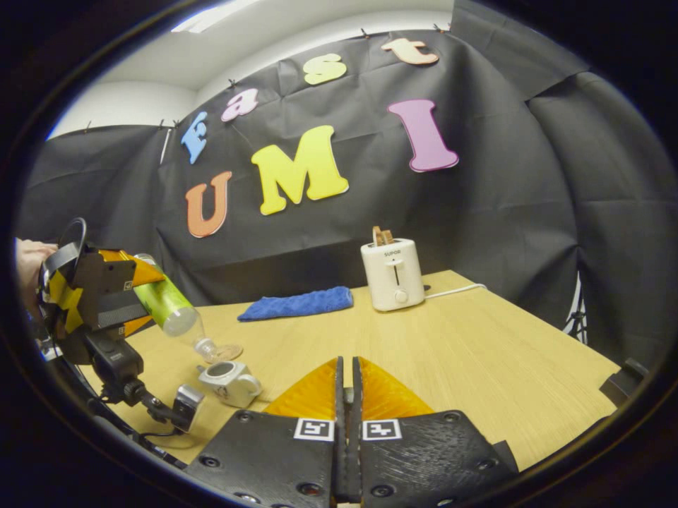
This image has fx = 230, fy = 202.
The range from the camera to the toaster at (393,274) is eighteen inches.
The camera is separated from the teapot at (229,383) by eight inches.
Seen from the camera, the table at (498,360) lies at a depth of eight inches.
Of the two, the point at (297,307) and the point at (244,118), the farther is the point at (244,118).
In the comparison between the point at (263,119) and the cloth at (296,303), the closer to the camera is the cloth at (296,303).
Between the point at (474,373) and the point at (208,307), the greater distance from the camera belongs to the point at (208,307).
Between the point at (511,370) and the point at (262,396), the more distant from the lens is the point at (262,396).
